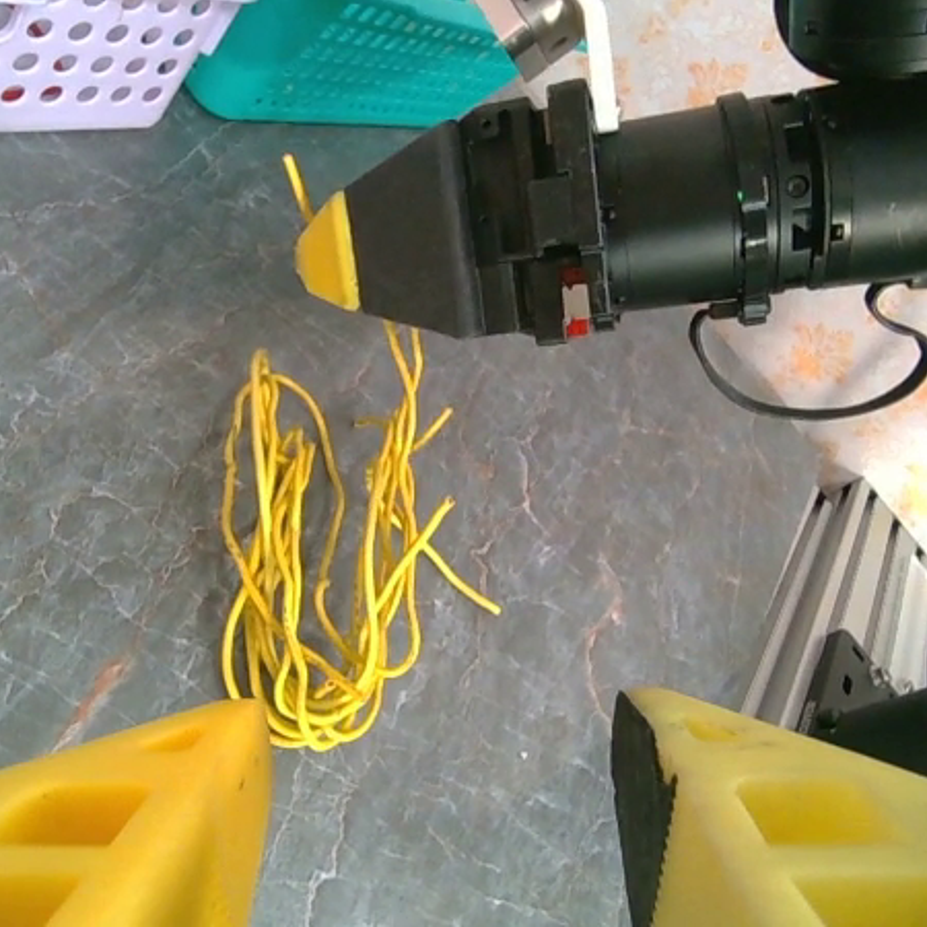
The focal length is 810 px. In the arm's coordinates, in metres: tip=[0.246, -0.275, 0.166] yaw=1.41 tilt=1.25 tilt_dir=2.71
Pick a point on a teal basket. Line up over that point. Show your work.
Teal basket: pixel (365, 31)
Where the gripper would land: (42, 923)
Gap right in the picture ≈ 0.009 m
Gap up in the picture ≈ 0.318 m
Picture right, in the arm's axes = (cos(yaw), sin(yaw)) = (cos(1.41), sin(1.41)) = (0.160, 0.987)
Picture up, in the arm's axes = (-sin(yaw), cos(yaw)) = (-0.987, 0.160)
Move = gap right × picture right + gap up × picture up = 0.009 × (0.160, 0.987) + 0.318 × (-0.987, 0.160) = (-0.312, 0.060) m
Goal = tip + move = (0.246, -0.275) + (-0.312, 0.060) = (-0.066, -0.215) m
Length of the move = √((-0.312)² + 0.060²) = 0.318 m
Lined up before moving (within 0.02 m)? 0.318 ≥ 0.02, so no
